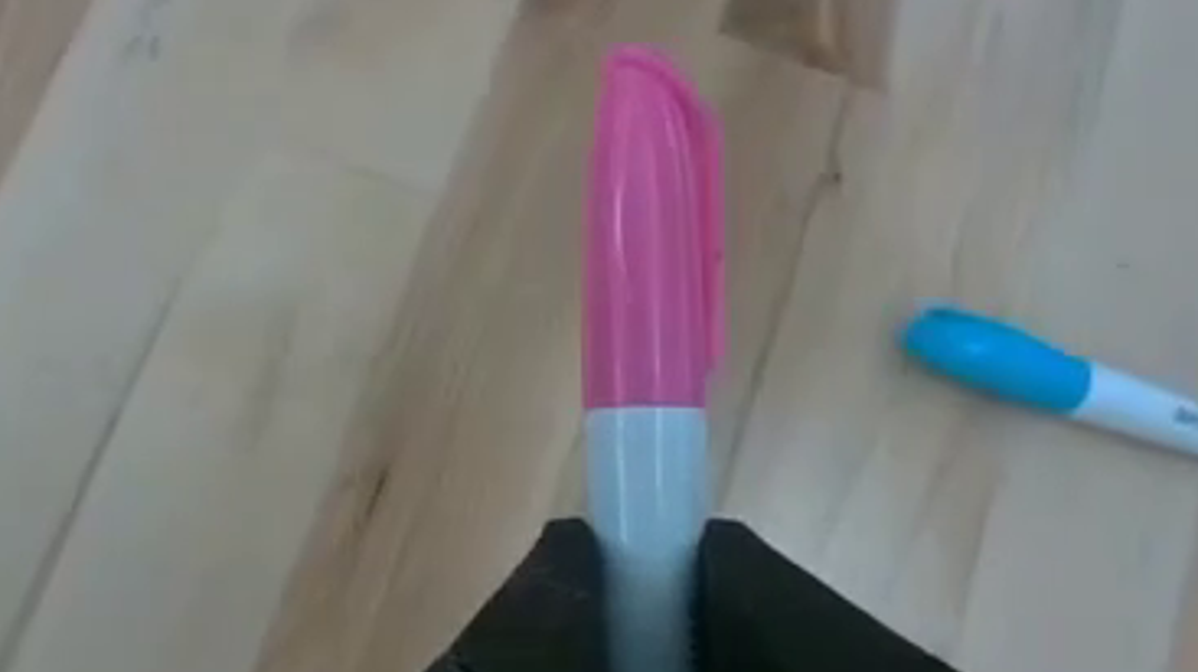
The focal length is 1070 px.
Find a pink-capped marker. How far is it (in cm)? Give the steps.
Position in the image: (654, 190)
Edge pixels: (589, 497), (706, 497)
Apparent size = 706 - 589 = 117 px
Actual size ~ 1.2 cm
Depth = focal length * actual size / apparent size = 1070 * 1.2 / 117 = 11.0 cm
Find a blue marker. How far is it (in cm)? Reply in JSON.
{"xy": [967, 347], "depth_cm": 21.5}
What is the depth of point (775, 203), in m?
0.230
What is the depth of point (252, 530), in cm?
20.9
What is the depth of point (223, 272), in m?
0.219
